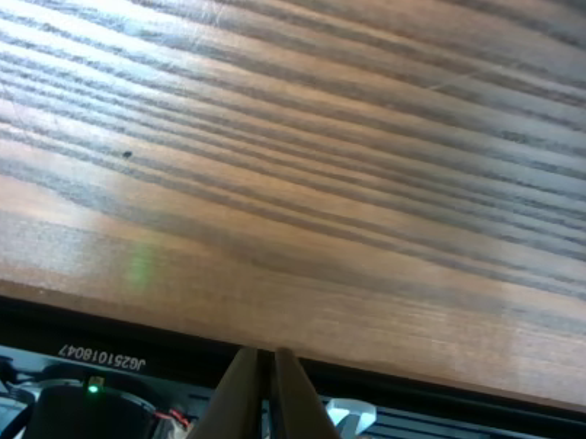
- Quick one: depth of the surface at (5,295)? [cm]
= 25.0
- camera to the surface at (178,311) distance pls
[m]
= 0.242
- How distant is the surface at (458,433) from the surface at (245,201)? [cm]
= 20.8
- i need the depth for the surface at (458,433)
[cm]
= 28.3
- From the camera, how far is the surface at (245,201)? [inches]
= 6.7
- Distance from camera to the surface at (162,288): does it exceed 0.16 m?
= yep
